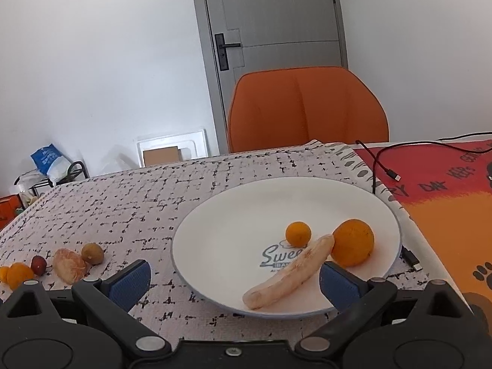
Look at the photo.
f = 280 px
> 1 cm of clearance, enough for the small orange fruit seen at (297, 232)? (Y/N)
N
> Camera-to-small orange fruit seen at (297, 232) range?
25.9 cm
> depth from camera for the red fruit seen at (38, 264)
27.5 cm
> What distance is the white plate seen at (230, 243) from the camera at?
28.3 cm
